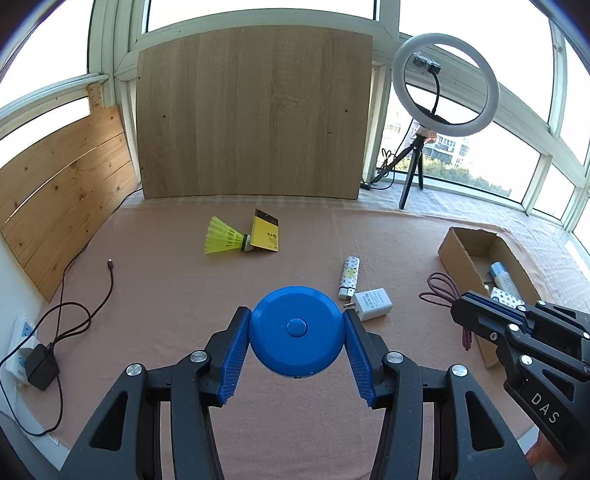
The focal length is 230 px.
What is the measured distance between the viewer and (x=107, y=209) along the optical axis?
435 mm

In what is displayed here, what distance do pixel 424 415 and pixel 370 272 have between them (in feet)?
0.757

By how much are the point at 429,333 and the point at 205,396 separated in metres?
0.306

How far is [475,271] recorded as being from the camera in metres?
0.266

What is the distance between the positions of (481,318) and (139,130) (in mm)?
671

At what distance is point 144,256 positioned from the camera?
347 mm

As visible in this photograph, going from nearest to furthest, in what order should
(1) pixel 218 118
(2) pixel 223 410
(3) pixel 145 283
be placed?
(2) pixel 223 410 < (3) pixel 145 283 < (1) pixel 218 118

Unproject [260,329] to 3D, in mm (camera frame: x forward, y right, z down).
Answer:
(103, -17, 43)

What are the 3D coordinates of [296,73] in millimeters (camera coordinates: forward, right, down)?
(384, 3, -349)

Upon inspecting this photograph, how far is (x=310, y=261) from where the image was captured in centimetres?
35.9

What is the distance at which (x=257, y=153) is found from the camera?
0.470 m

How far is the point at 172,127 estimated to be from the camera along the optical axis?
426mm

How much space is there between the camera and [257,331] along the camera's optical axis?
103 mm

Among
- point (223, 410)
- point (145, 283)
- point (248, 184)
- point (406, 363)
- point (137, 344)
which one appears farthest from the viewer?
point (248, 184)

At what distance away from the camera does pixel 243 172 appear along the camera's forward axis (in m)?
0.491

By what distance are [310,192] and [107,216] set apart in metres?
0.522

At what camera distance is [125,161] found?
19.26 inches

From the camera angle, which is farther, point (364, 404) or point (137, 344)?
point (137, 344)

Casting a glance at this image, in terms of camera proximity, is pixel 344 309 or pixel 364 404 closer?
pixel 364 404

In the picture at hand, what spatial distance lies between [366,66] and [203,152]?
0.411 meters

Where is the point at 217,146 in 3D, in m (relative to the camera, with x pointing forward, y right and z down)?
(0.458, -0.173, -0.209)

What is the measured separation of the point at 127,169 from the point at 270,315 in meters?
0.663

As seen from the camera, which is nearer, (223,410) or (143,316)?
(223,410)
